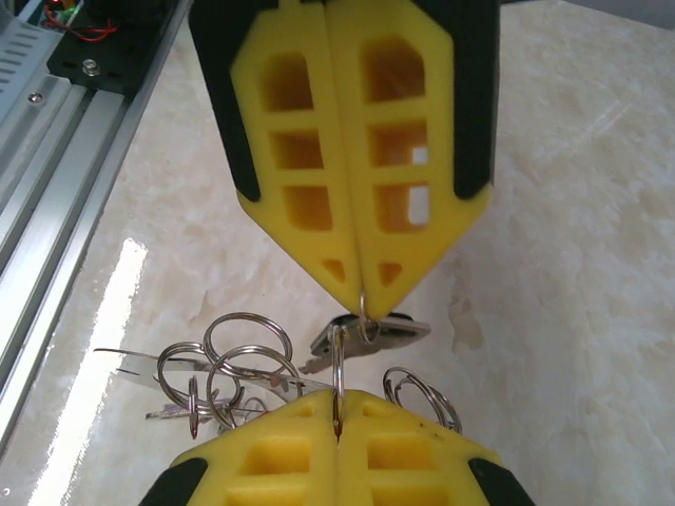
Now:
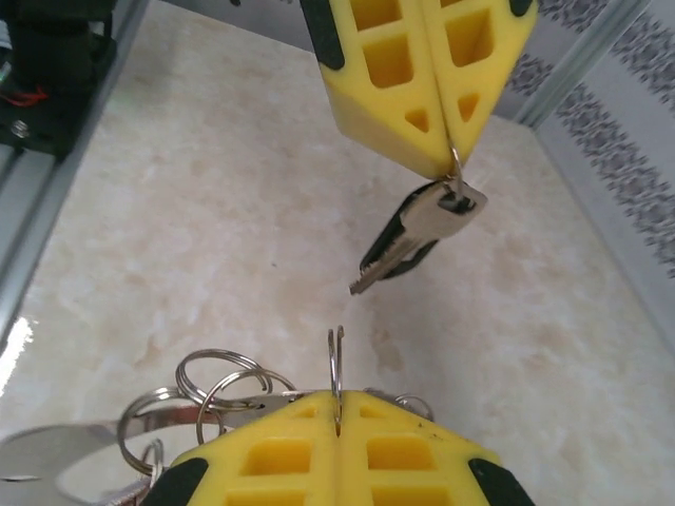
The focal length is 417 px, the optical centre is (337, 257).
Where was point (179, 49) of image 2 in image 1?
out of view
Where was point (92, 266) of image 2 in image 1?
[153, 215]
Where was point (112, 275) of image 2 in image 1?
[172, 225]
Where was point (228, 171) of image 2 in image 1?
hidden
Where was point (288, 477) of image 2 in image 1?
on the gripper
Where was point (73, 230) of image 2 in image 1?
[137, 176]
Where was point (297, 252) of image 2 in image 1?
hidden
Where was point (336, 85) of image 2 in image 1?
moved
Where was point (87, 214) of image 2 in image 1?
[151, 159]
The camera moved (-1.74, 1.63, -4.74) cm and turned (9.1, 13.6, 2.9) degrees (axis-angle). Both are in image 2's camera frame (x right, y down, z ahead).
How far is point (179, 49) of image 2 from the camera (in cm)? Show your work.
Same point in image 1: out of view, so can't triangulate
Depth by eye ≈ 52.8 cm
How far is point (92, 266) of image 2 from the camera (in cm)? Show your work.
Same point in image 1: (153, 215)
Lens distortion: small
With the camera's turn undone = (153, 215) rotated by (-9.1, -13.6, -2.9) degrees = (18, 294)
Shift in x = 18 − 92 = -74 px
Pixels from centre = 18 − 337 = -319 px
Depth = (focal length × move right − pixels from centre × move ahead) ÷ shift = (417 × (-1.74) − (-319) × (-4.74)) ÷ (-74) = (-725.58 − 1512.06) ÷ (-74) = -2237.64 ÷ (-74) = 30.2 cm
